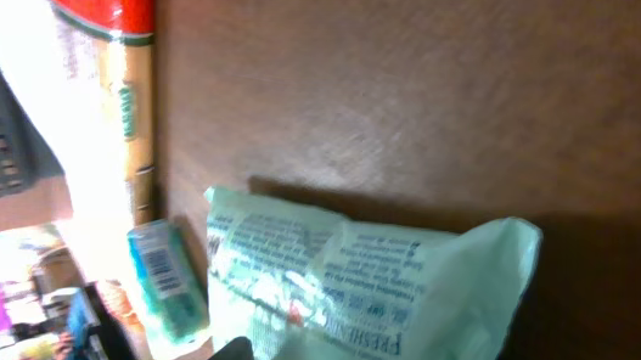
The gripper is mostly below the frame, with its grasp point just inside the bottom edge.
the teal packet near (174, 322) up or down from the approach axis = down
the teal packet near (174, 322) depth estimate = 21.6 cm
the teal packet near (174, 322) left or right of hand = left
